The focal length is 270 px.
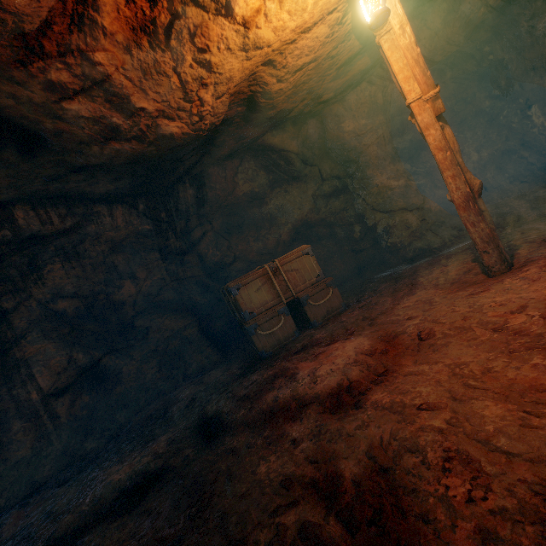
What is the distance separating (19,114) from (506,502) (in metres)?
6.05

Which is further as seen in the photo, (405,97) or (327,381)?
(405,97)

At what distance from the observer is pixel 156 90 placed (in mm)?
3924

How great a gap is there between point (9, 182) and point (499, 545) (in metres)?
7.39

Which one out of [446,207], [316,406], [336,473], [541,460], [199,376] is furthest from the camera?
[446,207]

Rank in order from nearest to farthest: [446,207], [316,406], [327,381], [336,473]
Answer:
[336,473]
[316,406]
[327,381]
[446,207]

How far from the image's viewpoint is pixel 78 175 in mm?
5609

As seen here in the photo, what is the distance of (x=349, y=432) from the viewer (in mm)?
2441

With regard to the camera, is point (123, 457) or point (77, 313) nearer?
point (123, 457)

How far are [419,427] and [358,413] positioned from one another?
66 centimetres

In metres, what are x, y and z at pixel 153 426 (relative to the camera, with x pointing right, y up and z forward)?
(-2.23, -2.89, 5.12)

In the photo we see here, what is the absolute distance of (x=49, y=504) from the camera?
3.99 m

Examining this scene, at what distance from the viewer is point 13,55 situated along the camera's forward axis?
2982mm

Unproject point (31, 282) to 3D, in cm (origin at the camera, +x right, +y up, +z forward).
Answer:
(-564, -23, 637)

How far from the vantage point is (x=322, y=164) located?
9.07m

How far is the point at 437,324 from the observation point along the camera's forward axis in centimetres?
350

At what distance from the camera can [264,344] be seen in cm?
576

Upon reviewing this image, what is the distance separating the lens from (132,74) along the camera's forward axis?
3617mm

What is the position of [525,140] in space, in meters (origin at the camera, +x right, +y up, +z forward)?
(12.05, 6.32, 13.01)

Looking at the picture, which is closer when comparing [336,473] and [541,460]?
[541,460]

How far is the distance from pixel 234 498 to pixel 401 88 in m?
5.66

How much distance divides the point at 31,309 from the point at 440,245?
1054cm

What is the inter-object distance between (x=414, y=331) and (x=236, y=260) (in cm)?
696
